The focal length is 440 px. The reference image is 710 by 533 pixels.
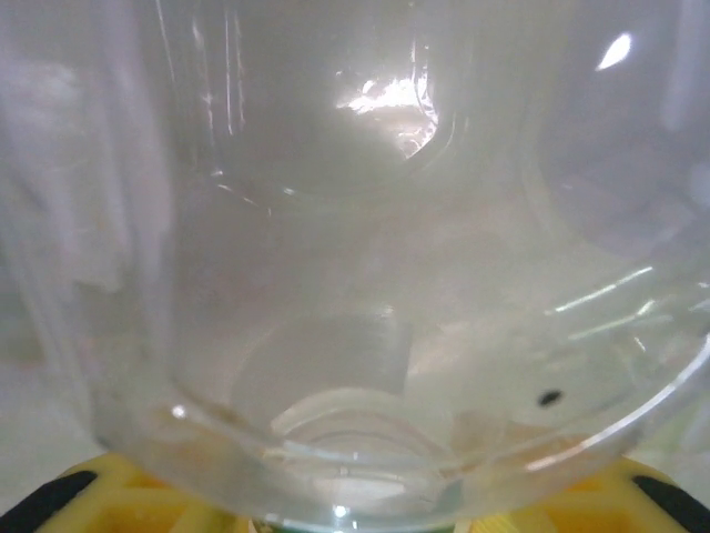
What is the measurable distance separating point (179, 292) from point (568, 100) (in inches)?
6.04

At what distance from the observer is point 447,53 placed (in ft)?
0.469

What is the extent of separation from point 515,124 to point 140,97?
12.5 centimetres

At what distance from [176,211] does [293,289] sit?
4.5 cm

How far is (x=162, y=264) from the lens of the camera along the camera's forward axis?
140 millimetres

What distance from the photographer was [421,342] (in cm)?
15.3

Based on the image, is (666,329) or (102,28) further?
(666,329)

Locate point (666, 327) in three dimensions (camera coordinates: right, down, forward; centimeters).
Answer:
(12.9, 2.5, 17.9)

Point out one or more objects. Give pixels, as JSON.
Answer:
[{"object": "clear plastic bottle", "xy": [355, 277]}]

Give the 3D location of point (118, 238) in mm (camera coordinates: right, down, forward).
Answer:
(-76, -9, 139)

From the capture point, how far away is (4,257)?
0.416ft

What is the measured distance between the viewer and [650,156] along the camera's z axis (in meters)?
0.169

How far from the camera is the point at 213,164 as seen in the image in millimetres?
138

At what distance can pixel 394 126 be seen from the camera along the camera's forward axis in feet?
0.472

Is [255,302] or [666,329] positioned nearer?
[255,302]

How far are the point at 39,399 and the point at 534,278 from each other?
0.171m

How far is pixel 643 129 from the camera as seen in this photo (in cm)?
16.7

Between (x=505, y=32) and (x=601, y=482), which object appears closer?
(x=601, y=482)
